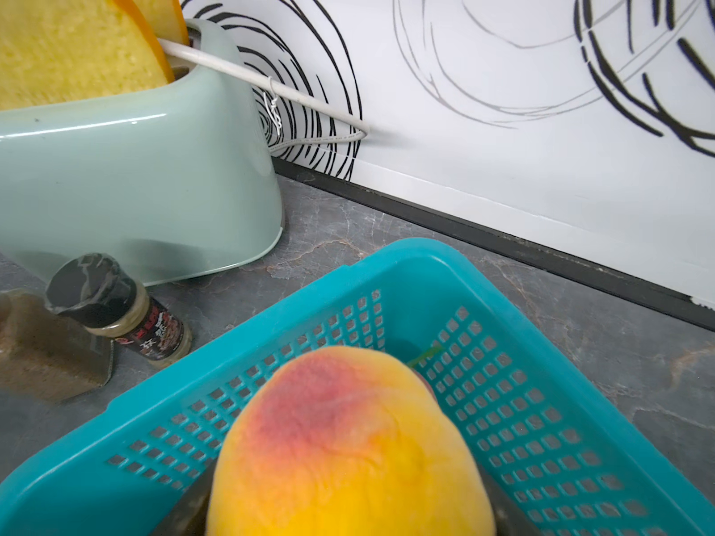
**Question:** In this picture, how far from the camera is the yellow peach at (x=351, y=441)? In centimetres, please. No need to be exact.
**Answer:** Depth: 6 cm.

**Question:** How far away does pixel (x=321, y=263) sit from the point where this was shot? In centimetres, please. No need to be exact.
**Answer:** 31 cm, roughly.

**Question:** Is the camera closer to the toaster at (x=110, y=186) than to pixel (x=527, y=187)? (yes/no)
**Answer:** yes

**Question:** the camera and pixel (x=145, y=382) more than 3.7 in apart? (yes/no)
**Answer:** yes

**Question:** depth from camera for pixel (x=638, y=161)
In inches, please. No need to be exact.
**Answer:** It's roughly 11 in from the lens.

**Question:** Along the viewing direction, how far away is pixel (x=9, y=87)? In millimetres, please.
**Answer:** Its depth is about 158 mm.

